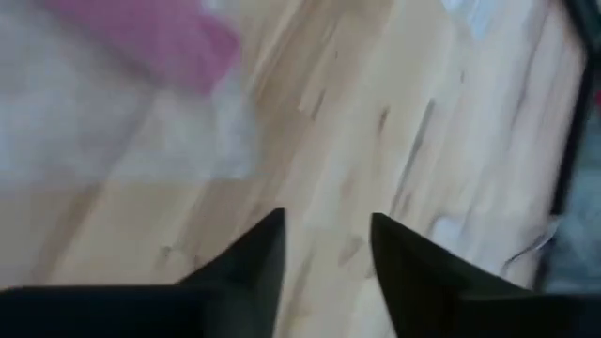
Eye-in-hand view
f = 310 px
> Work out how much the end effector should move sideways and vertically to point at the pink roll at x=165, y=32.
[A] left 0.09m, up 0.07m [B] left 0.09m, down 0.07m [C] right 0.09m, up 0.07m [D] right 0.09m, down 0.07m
[A]
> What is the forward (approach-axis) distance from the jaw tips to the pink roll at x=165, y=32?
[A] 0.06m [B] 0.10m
[B]
